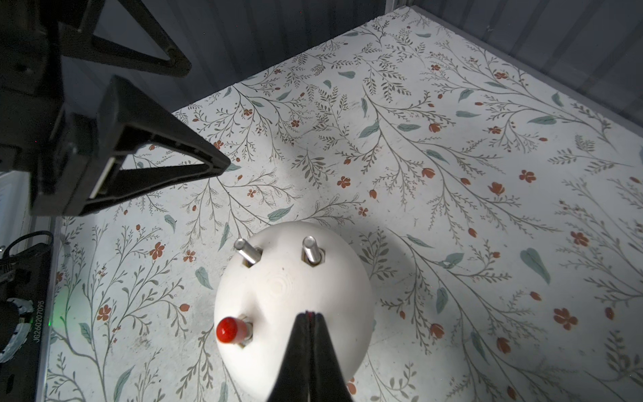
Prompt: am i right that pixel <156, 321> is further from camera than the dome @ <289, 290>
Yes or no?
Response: yes

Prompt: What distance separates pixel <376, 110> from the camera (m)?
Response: Somewhere near 0.351 m.

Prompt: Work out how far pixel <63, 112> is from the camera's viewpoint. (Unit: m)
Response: It's about 0.085 m away.

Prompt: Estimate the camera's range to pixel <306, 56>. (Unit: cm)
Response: The depth is 43.5 cm.

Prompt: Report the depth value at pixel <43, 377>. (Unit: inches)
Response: The camera is 8.8 in from pixel <43, 377>.

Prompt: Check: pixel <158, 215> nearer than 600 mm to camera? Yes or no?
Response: yes

